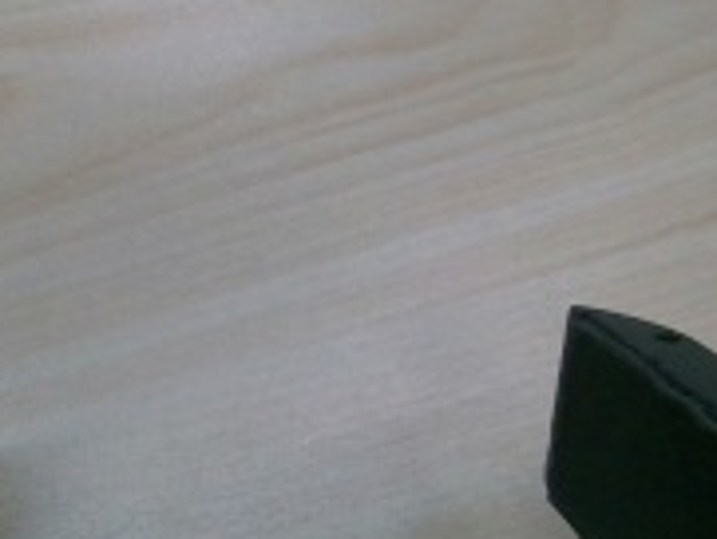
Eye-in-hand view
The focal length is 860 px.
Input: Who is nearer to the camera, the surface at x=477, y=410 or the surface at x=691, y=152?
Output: surface at x=477, y=410
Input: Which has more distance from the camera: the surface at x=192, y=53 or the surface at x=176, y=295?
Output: surface at x=192, y=53
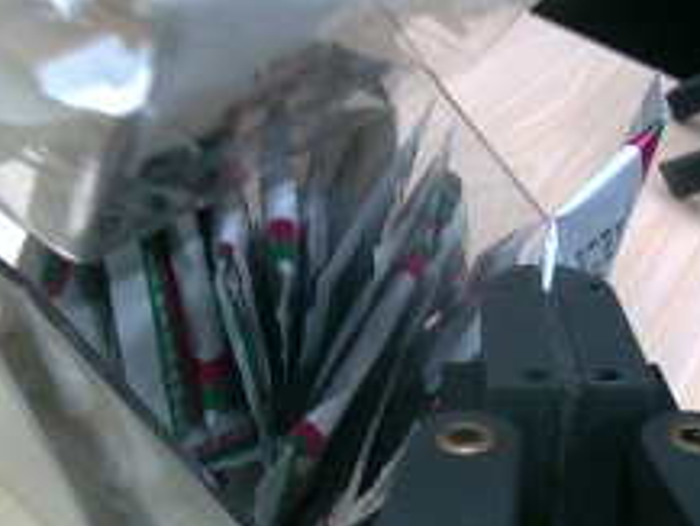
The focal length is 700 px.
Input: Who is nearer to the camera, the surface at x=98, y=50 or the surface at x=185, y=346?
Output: surface at x=98, y=50
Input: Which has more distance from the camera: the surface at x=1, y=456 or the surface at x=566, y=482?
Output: surface at x=1, y=456
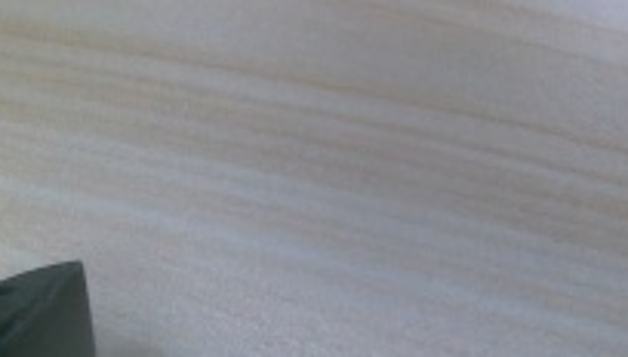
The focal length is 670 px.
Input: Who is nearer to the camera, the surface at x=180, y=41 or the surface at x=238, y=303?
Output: surface at x=238, y=303
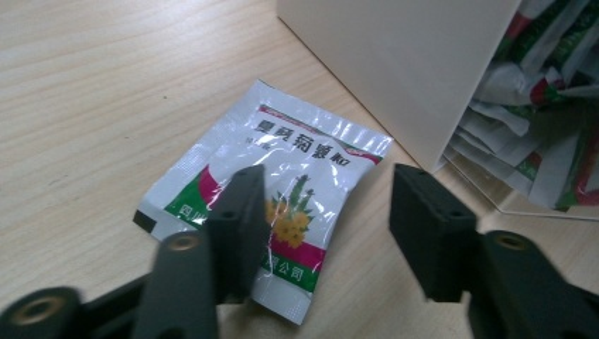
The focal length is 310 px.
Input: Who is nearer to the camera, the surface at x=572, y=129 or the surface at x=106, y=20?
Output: surface at x=572, y=129
